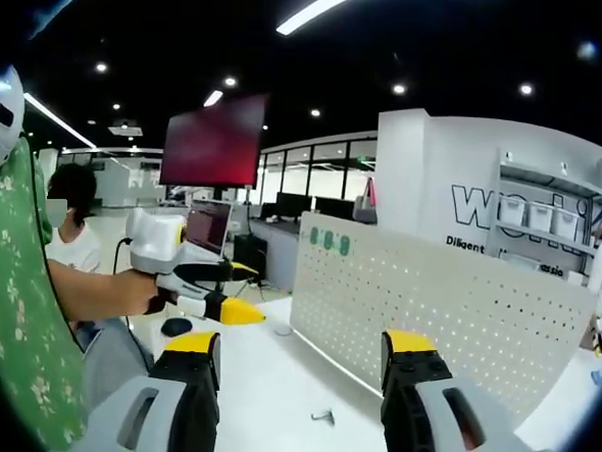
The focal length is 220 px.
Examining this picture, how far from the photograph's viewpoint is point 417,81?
2106mm

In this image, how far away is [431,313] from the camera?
0.306m

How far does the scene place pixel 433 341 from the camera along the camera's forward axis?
0.293 meters

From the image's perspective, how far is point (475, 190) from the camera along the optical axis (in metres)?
1.902

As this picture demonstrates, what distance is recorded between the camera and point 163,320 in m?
0.526

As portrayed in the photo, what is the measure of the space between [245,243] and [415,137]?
2.560 metres

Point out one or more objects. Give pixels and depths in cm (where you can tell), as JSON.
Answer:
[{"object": "plate", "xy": [450, 308], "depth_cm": 27.8}, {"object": "seated person", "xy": [72, 227]}, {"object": "hook", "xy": [323, 417], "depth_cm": 30.2}]

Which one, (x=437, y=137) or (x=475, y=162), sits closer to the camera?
(x=475, y=162)

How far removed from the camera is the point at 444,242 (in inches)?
88.14

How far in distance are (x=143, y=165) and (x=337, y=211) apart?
18.492ft

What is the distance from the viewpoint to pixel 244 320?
21.4 centimetres

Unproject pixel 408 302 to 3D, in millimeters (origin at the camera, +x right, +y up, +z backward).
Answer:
(198, -139, -344)

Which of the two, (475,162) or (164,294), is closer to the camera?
(164,294)

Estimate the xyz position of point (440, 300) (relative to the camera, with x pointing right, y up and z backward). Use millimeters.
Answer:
(237, -124, -295)

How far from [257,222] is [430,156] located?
250.6 cm

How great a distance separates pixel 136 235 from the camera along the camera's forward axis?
0.635ft

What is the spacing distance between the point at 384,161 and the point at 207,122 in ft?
8.080

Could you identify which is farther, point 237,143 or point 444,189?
point 444,189
